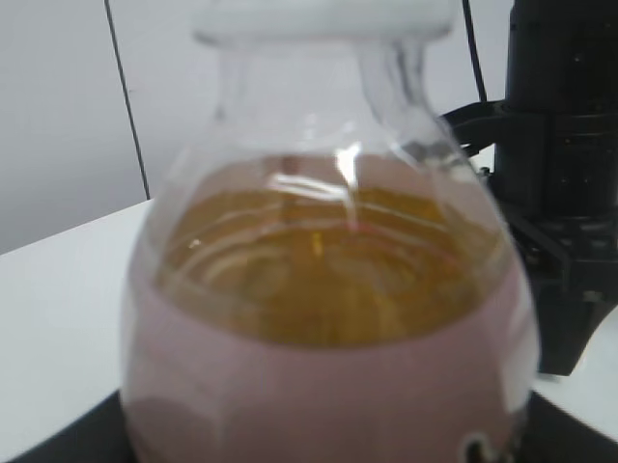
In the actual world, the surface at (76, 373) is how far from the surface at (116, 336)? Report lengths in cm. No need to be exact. roughly 3 cm
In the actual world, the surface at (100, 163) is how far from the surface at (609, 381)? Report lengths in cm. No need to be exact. roughly 46 cm
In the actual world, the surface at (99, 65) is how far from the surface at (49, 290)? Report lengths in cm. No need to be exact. roughly 22 cm
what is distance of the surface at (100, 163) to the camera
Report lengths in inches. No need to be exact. roughly 19 in
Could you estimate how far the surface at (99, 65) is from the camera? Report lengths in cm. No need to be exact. roughly 44 cm
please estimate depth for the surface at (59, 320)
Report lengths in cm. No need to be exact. roughly 30 cm
